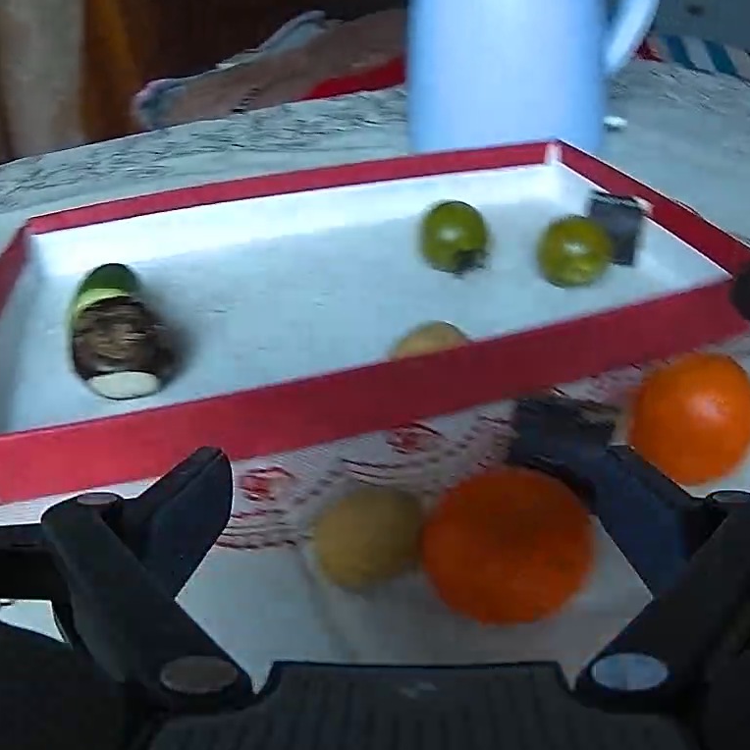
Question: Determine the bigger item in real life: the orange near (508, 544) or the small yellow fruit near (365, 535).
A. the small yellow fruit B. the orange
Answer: B

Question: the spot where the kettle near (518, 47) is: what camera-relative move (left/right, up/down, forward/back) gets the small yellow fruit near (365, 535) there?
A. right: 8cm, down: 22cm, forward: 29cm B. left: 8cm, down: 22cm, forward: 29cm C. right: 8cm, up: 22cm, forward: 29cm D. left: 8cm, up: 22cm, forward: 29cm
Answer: C

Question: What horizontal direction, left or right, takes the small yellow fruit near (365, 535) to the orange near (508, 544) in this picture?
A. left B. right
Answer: B

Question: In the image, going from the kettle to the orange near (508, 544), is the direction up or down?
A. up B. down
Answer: B

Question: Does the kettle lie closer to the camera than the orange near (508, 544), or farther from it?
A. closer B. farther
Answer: B

